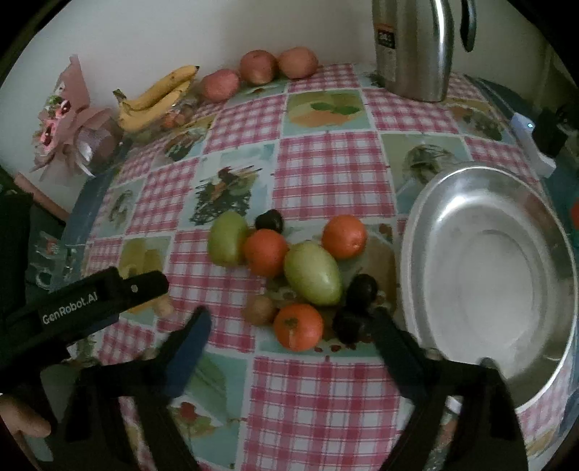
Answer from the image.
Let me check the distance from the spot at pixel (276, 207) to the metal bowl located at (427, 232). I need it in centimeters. 14.7 cm
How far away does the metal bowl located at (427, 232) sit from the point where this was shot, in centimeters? 16.2 cm.
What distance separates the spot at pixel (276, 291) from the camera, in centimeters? Maybe 19.0 cm.
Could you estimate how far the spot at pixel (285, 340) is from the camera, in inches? It's about 5.7 in away.
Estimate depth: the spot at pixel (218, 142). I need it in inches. Roughly 11.6 in.
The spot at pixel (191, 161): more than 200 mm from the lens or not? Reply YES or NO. YES
